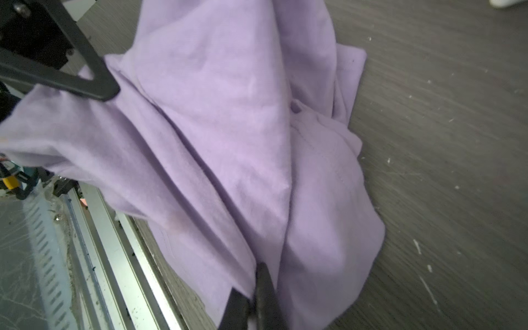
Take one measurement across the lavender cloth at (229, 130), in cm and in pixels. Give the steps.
Physical size ≈ 20.1 cm
Endpoints: (129, 50), (378, 250)
Size in pixels = √((378 - 129)² + (250 - 50)²) = 319 px
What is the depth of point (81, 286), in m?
0.201
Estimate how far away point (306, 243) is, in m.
0.101
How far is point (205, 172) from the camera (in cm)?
9.6
